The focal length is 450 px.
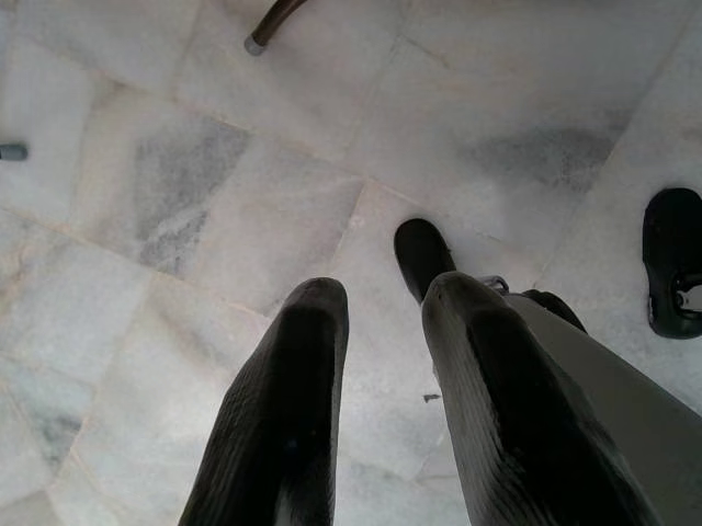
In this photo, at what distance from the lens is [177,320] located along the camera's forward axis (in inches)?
28.21

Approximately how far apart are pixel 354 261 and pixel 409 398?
222 mm

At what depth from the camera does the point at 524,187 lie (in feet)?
2.04

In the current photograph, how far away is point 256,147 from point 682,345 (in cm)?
66.7

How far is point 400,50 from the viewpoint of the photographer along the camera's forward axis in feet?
2.04

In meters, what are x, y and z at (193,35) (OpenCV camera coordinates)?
(-0.231, -0.332, 0.656)

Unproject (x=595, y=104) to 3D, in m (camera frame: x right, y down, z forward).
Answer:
(0.326, -0.211, 0.599)

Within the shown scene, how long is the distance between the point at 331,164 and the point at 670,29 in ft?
1.56

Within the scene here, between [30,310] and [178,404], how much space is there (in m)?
0.30

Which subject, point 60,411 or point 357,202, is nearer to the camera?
point 357,202

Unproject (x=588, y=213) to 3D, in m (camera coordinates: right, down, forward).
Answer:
(0.327, -0.068, 0.617)

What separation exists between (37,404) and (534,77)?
37.44 inches

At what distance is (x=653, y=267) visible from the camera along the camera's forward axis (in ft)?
2.05

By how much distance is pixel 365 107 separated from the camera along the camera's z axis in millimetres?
635

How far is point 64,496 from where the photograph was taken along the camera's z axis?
79.3 centimetres

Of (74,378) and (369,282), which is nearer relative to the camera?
(369,282)

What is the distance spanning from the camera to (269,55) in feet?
2.11

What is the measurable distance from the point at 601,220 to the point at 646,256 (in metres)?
0.09

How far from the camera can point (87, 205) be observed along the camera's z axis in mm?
717

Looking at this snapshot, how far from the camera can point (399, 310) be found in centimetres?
66.2

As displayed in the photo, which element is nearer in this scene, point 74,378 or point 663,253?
point 663,253
